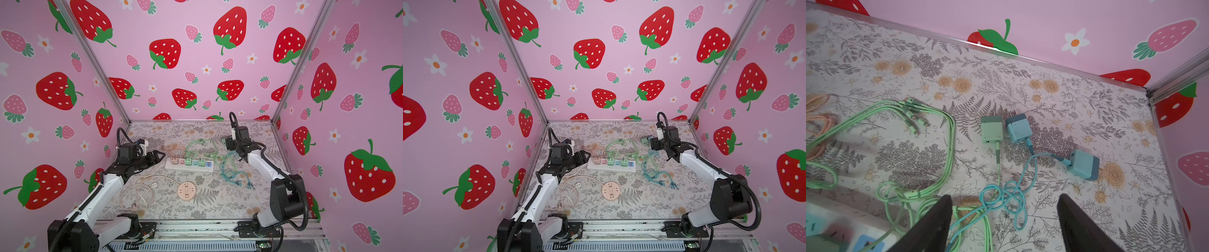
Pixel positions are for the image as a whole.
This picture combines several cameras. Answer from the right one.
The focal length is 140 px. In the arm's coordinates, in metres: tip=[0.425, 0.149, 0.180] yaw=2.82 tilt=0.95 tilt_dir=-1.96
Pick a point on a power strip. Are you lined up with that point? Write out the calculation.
Power strip: at (845, 225)
Spot straight below the gripper: (994, 202)
Error right in the image: about -0.194 m
Error up in the image: about -0.024 m
Image right, in the arm's axes = (cos(yaw), sin(yaw)) = (cos(2.82), sin(2.82)) = (-0.949, 0.316)
Image up, in the arm's axes = (-sin(yaw), cos(yaw)) = (-0.316, -0.949)
Move = error right * image right + error up * image up = -0.194 * (-0.949, 0.316) + (-0.024) * (-0.316, -0.949) = (0.192, -0.039) m
Goal = tip + move = (0.425, 0.149) + (0.192, -0.039) = (0.617, 0.110) m
Length of the move = sqrt(0.192^2 + (-0.039)^2) = 0.196 m
Lined up (within 0.02 m)? 0.196 >= 0.02, so no
